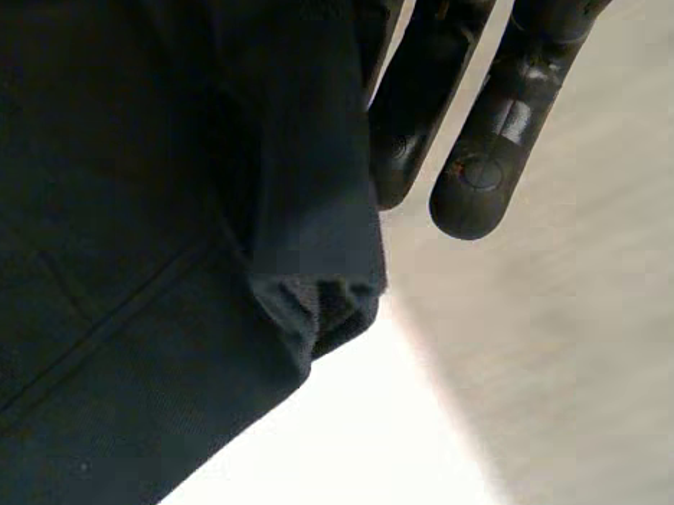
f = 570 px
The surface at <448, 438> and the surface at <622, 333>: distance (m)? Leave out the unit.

0.206

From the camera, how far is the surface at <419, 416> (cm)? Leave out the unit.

57.7

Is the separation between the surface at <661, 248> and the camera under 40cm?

No.

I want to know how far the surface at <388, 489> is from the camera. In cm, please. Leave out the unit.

47.1

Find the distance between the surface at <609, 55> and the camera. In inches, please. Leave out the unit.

22.1

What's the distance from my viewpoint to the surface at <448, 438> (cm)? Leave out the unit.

60.8

